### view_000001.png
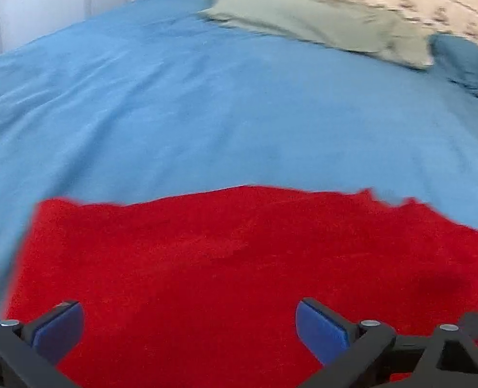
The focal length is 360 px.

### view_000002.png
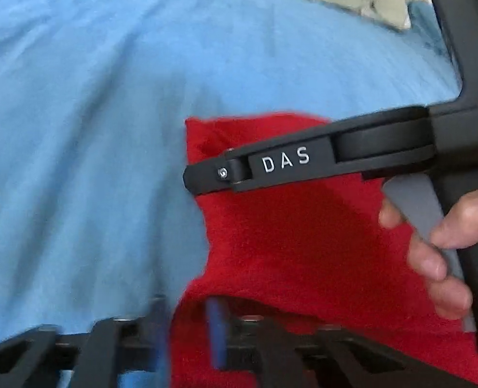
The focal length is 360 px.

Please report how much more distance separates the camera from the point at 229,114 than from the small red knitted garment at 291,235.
Approx. 9.4 cm
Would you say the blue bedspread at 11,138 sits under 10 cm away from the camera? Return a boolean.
False
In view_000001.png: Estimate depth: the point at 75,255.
Approx. 21.5 cm
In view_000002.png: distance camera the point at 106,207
Approx. 18.8 cm
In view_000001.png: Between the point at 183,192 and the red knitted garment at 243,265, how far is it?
Approx. 8.9 cm
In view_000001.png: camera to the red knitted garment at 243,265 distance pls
Approx. 23.5 cm
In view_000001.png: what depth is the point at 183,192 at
Approx. 29.3 cm
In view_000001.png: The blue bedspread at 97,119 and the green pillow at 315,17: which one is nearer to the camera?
The blue bedspread
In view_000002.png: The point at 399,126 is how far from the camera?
Approx. 11.3 cm
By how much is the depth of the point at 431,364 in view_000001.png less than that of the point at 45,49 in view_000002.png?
21.2 cm
